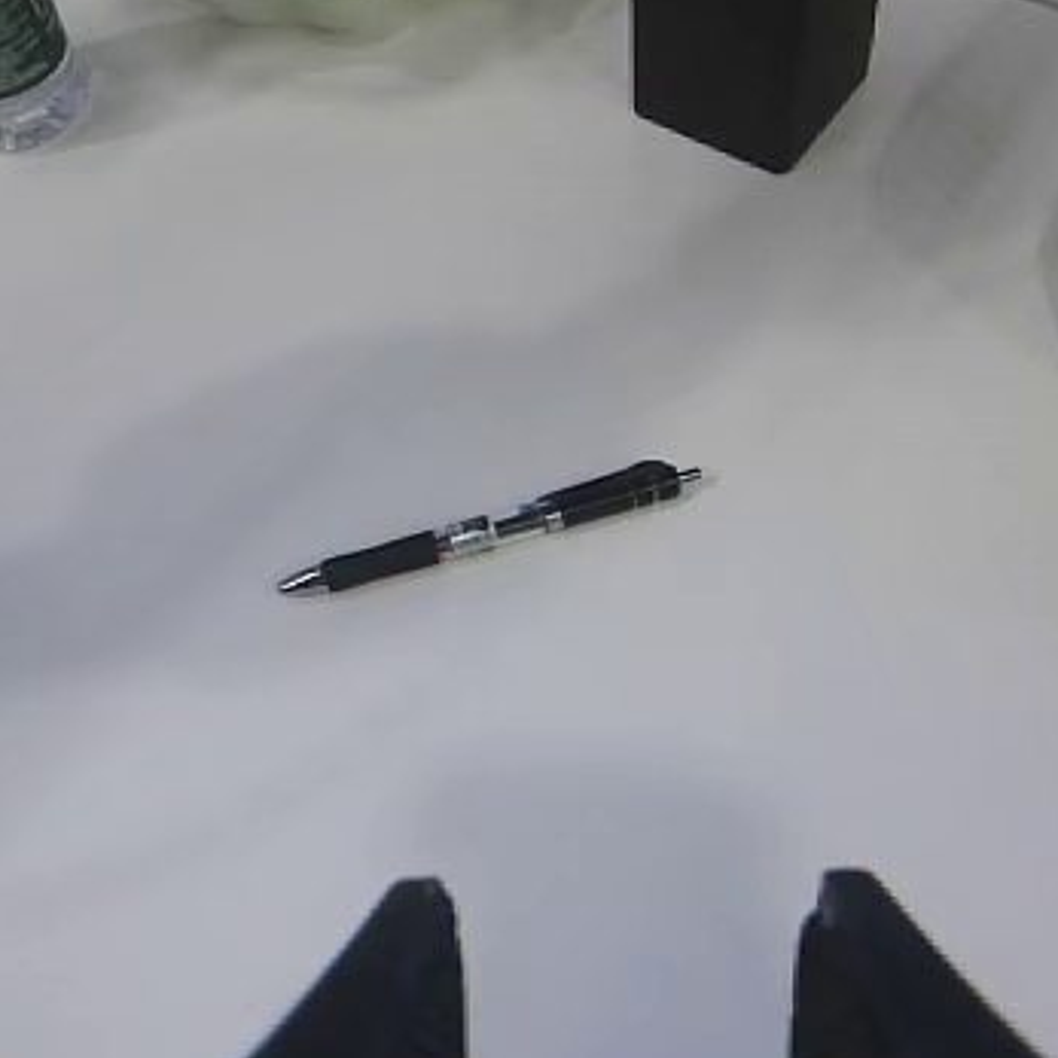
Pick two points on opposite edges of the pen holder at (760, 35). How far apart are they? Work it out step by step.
Real size ≈ 9.6 cm
Opposite edges: (632, 51), (870, 51)
Size in pixels = 870 - 632 = 238 px
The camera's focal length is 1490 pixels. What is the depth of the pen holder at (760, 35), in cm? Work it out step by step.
Depth = focal length × real size / size in pixels = 1490 × 9.6 / 238 = 60.1 cm
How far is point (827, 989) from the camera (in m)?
0.103
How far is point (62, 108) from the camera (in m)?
0.609
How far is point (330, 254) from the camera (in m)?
0.581
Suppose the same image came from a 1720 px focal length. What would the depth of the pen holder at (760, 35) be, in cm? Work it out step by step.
Depth = focal length × real size / size in pixels = 1720 × 9.6 / 238 = 69.4 cm
